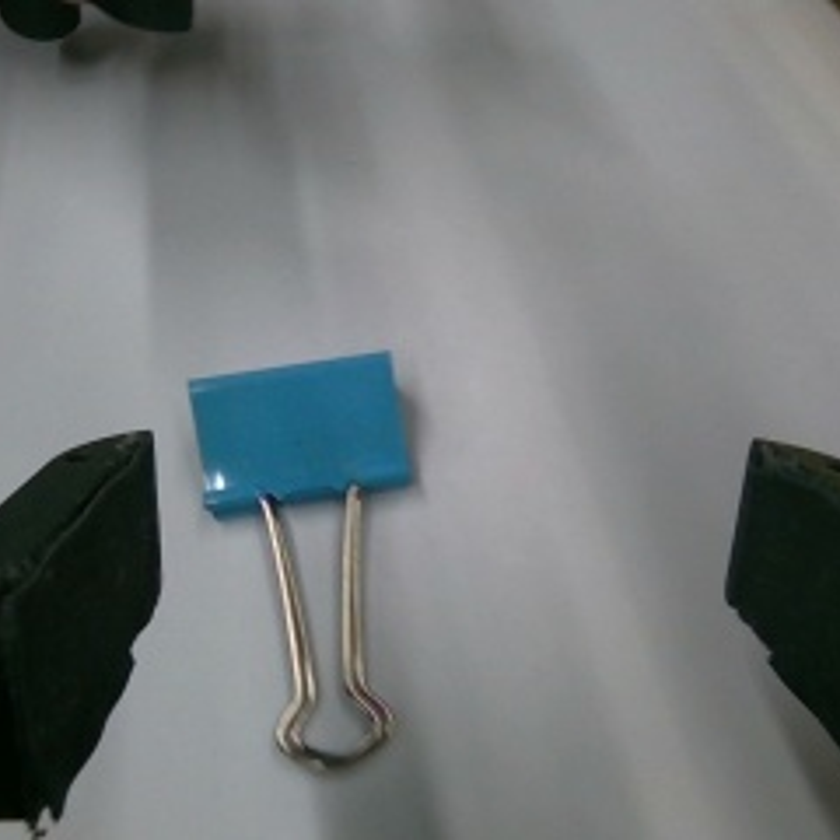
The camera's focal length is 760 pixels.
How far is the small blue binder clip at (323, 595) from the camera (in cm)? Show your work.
Real size ≈ 7.2 cm
Edges: (291, 369), (347, 764)
Size in the image = √((347 - 291)² + (764 - 369)²) = 399 px
Depth = focal length · real size / size in the image = 760 · 7.2 / 399 = 13.7 cm
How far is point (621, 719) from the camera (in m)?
0.130
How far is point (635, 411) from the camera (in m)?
0.163
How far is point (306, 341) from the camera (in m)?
0.181
